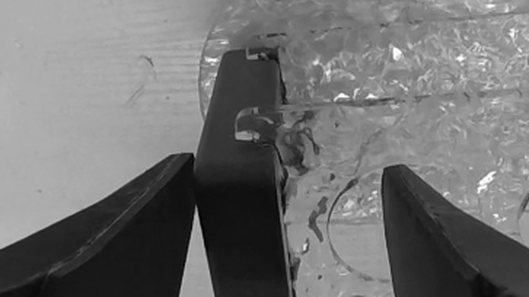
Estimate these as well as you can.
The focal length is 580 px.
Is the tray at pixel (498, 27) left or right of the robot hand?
right
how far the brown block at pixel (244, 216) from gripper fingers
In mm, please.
22 mm
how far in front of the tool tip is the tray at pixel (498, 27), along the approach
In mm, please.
67 mm
